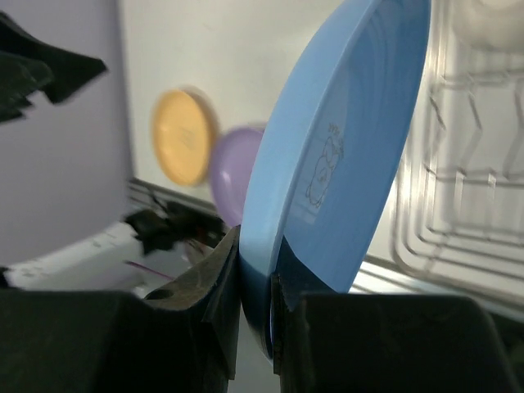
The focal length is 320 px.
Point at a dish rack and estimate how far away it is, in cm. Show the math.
Position in the image: (457, 237)
Edges: (457, 38), (457, 286)
Size in pixels = 286 - 38 = 248 px
True size ~ 29.0 cm
Depth = focal length * true size / size in pixels = 320 * 29.0 / 248 = 37.4 cm
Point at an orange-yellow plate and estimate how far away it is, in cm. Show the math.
Position in the image: (182, 128)
Edges: (182, 91), (182, 184)
Size in pixels = 184 - 91 = 93 px
True size ~ 19.9 cm
Depth = focal length * true size / size in pixels = 320 * 19.9 / 93 = 68.5 cm
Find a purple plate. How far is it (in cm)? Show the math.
Position in the image: (233, 155)
Edges: (220, 214), (241, 127)
Size in pixels = sqrt((241 - 220)**2 + (214 - 127)**2) = 89 px
True size ~ 17.4 cm
Depth = focal length * true size / size in pixels = 320 * 17.4 / 89 = 62.6 cm
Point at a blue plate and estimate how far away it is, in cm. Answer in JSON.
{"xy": [324, 96], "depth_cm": 8.8}
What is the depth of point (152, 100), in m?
0.770
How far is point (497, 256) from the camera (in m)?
0.360
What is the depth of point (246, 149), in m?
0.590
